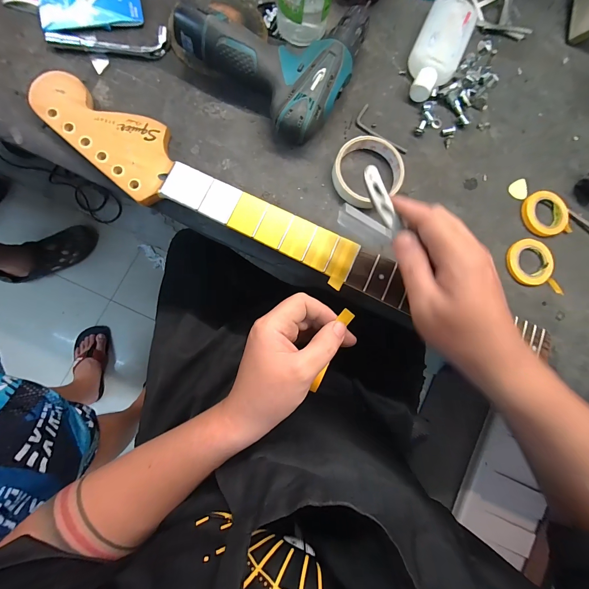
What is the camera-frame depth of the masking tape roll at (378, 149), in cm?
34.6
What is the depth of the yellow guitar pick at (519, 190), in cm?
37.2
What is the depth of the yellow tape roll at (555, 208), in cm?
36.8
